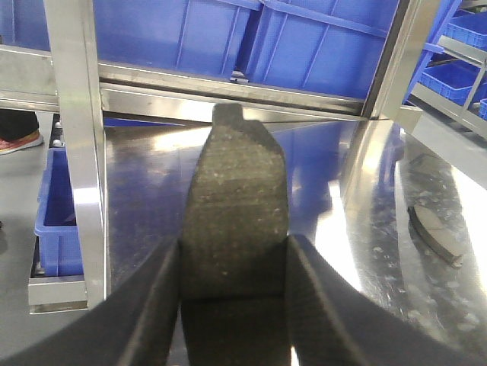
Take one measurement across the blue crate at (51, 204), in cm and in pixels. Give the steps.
Physical size ≈ 29.1 cm
Edges: (46, 165), (62, 275)
Size in the image = sqrt((62 - 46)^2 + (275 - 165)^2) = 111 px
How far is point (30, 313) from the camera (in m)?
1.149
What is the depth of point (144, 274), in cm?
9.2
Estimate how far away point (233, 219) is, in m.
0.116
